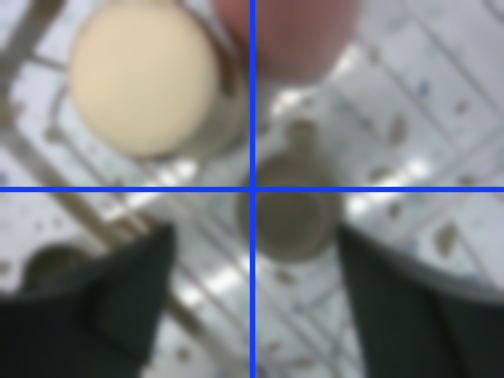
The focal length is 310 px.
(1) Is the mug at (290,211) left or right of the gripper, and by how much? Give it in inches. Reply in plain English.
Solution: Maybe 0.7 in right.
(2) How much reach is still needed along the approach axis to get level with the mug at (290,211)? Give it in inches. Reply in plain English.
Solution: 0.5 in.
